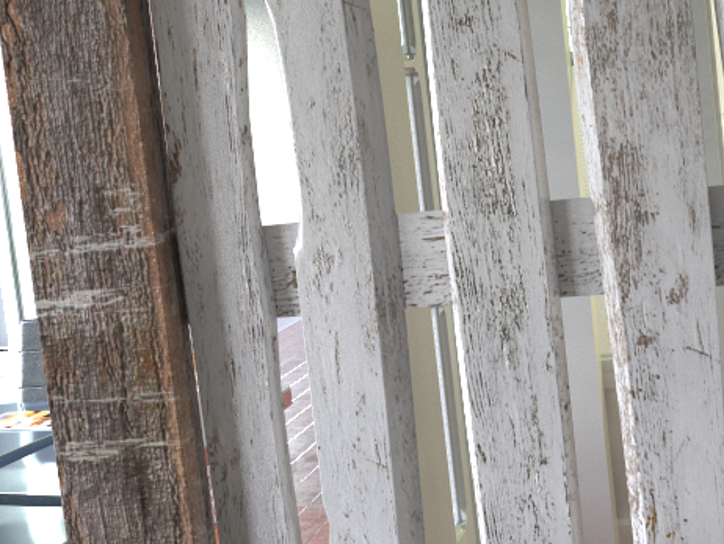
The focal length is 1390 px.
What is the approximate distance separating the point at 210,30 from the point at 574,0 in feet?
1.50

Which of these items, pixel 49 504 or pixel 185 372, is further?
pixel 49 504

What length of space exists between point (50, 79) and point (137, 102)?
119 millimetres

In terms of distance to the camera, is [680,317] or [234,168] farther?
[234,168]

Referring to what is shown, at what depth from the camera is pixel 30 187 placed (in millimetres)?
1795

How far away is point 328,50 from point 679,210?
0.47 metres

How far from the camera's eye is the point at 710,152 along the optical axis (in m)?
3.84

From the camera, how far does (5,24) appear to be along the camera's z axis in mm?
1772

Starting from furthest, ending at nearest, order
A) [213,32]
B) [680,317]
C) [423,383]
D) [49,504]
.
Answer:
[49,504], [423,383], [213,32], [680,317]

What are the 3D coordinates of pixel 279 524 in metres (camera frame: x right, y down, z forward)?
(-0.10, 0.32, 1.81)

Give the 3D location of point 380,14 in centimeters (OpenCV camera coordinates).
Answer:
(3, -38, 202)

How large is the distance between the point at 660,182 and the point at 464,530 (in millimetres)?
1184

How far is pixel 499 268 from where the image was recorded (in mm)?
1682

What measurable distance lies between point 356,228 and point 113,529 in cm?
51

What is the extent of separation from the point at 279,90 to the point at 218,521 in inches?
341

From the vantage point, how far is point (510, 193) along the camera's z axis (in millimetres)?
1665

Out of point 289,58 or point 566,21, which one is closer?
point 289,58

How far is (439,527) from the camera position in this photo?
2130mm

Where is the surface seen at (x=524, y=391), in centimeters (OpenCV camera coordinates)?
(20, 15, 170)

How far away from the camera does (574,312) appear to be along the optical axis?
3925 mm

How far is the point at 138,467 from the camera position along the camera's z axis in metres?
1.81

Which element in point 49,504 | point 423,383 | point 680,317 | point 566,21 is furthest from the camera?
point 566,21

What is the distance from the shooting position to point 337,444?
5.83ft
